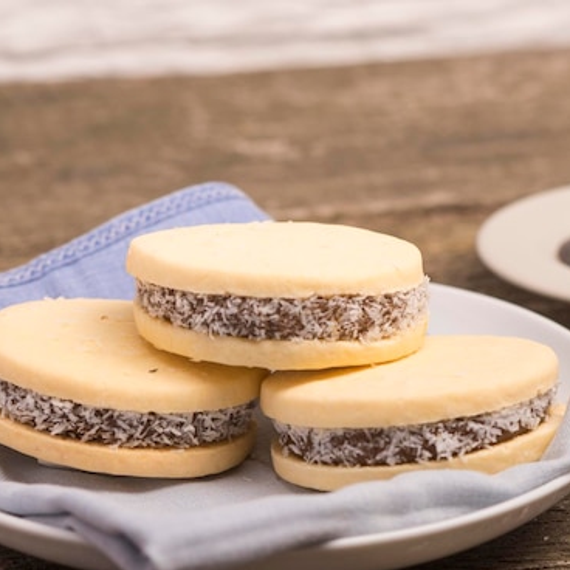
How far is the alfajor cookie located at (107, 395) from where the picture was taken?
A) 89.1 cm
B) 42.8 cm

B

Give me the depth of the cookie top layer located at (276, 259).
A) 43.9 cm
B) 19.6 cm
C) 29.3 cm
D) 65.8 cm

A

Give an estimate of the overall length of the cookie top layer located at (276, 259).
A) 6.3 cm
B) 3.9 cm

A

